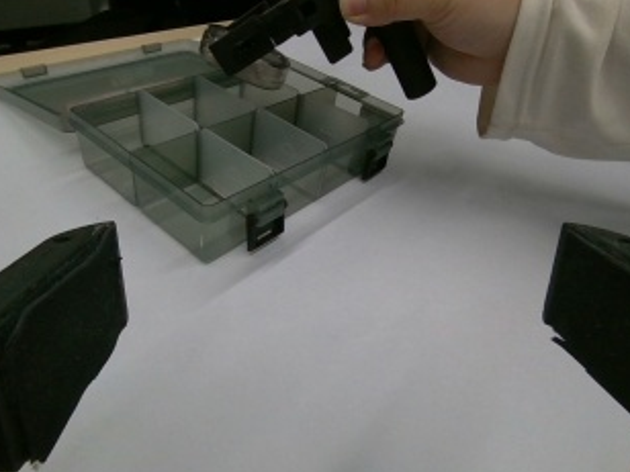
For this image, determine the depth of the spot at pixel column 62, row 211. [centimetres] Answer: The distance between the lens and the spot at pixel column 62, row 211 is 25.7 cm.
Which has the larger distance to the camera, the spot at pixel column 164, row 321 or the spot at pixel column 592, row 52? Answer: Of the spot at pixel column 164, row 321 and the spot at pixel column 592, row 52, the more distant from the viewpoint is the spot at pixel column 592, row 52.
Which one's further back, the spot at pixel column 389, row 174 or the spot at pixel column 37, row 432? Answer: Depth comparison of the spot at pixel column 389, row 174 and the spot at pixel column 37, row 432: the farther is the spot at pixel column 389, row 174.
Guess how far the spot at pixel column 346, row 197 is from the lens. [centimetres] Answer: In this image, the depth of the spot at pixel column 346, row 197 is roughly 31.5 cm.
Any idea how far the spot at pixel column 592, row 52 is from the spot at pixel column 311, row 19 (centimetres)? Answer: The Euclidean distance from the spot at pixel column 592, row 52 to the spot at pixel column 311, row 19 measures 16.8 cm.
distance from camera to the spot at pixel column 311, row 19 (centimetres)? Answer: The camera sees the spot at pixel column 311, row 19 at a depth of 25.5 cm.
